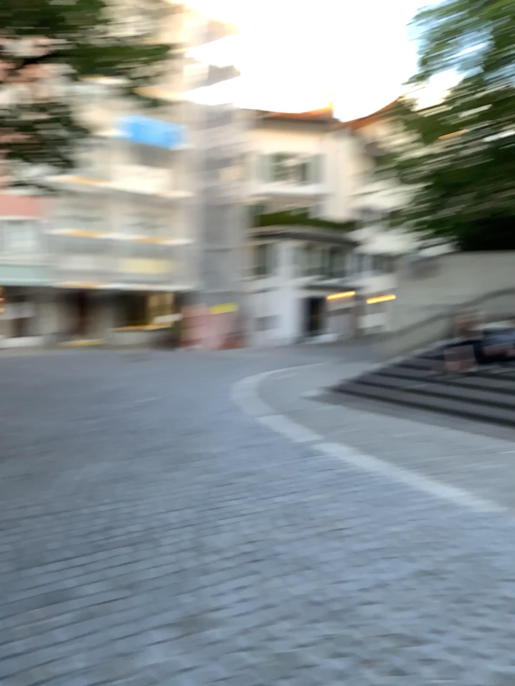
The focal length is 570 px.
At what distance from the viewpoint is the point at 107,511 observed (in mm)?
4199

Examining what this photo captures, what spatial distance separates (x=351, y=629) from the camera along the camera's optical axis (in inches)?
106

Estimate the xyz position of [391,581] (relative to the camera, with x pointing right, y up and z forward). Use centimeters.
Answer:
(76, -139, 325)

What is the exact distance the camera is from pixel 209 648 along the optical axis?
2.49 m

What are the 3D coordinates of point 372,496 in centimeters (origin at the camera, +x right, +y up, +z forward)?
(97, -134, 481)

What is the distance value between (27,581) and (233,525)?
4.66 feet

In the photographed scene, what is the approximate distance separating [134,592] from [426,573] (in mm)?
1685

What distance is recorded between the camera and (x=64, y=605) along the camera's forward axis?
283cm

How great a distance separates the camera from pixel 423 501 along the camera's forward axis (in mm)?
4770

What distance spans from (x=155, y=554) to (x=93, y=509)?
3.18 ft

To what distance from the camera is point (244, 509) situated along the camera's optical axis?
4348 mm

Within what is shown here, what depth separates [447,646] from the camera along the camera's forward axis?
2.61m

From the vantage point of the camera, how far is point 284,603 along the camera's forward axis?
293 cm

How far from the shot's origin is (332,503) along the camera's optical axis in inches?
179

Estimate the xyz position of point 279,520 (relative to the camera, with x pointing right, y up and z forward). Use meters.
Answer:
(0.16, -1.33, 4.15)
